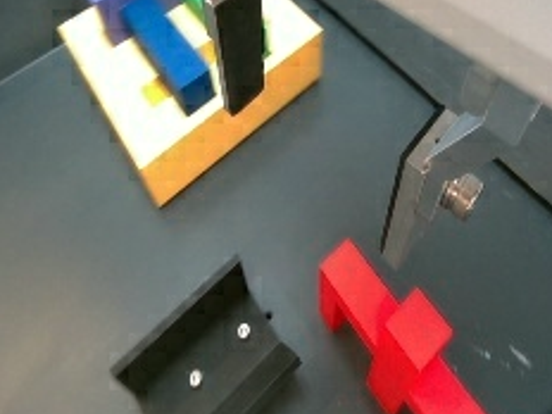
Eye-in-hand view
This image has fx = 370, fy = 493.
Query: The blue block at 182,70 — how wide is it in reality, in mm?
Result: Something like 39 mm.
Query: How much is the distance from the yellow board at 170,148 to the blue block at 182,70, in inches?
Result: About 2.4 in.
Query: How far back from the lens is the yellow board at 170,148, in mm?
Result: Around 368 mm.
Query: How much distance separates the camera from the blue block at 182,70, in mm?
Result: It's about 367 mm away.
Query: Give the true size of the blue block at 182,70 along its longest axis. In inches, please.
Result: Looks like 5.2 in.
